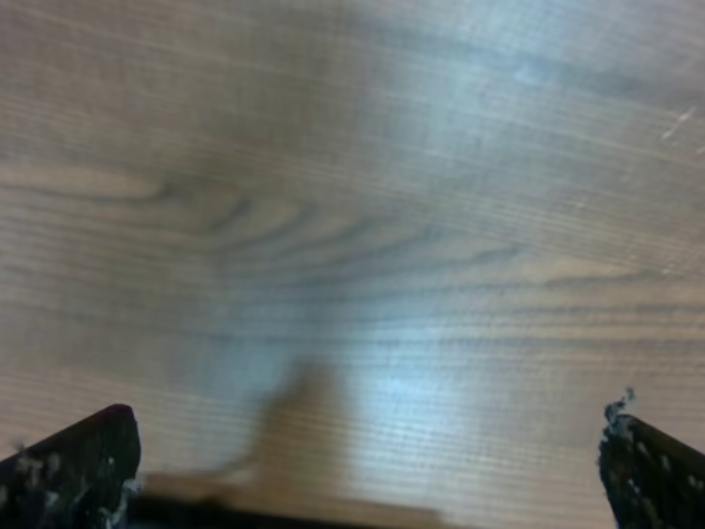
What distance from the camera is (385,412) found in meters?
0.28

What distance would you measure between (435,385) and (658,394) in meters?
0.14

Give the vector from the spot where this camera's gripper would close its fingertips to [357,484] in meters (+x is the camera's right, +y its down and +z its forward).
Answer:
(0.000, 0.105, 0.206)

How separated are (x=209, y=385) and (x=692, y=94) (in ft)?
0.96

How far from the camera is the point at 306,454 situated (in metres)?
0.29

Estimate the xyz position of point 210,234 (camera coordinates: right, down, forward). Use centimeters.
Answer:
(-7.2, -1.5, 24.8)

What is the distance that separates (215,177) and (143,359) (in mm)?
115

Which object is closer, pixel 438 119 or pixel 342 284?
pixel 438 119

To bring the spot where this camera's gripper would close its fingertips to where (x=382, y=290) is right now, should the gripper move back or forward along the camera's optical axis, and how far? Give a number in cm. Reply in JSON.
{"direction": "forward", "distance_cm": 16.1}

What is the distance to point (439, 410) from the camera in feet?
0.92

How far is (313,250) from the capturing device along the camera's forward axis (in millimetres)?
250

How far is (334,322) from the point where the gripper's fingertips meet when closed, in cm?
16.9

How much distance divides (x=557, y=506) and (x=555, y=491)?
0.01 meters

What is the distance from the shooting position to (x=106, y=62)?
0.22 m

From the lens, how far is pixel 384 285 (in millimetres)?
255

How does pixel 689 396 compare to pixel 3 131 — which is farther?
pixel 689 396

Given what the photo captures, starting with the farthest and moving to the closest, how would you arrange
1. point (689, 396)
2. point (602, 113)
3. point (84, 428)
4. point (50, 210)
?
point (689, 396) > point (50, 210) > point (602, 113) > point (84, 428)

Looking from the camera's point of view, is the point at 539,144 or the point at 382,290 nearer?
the point at 539,144

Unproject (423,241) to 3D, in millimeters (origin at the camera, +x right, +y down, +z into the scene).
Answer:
(37, -12, 246)

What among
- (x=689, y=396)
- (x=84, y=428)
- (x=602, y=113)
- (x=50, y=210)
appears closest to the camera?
(x=84, y=428)

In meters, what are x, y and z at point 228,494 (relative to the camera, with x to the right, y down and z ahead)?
(-0.079, 0.146, 0.306)

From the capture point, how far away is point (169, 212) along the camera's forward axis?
0.24 m

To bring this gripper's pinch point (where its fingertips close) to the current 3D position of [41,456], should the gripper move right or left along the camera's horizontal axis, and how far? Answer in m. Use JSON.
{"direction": "left", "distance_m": 0.049}

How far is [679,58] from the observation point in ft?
0.70

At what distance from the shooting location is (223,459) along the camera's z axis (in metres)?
0.30

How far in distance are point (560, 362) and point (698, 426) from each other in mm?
104

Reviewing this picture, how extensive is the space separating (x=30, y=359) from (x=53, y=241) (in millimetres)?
75
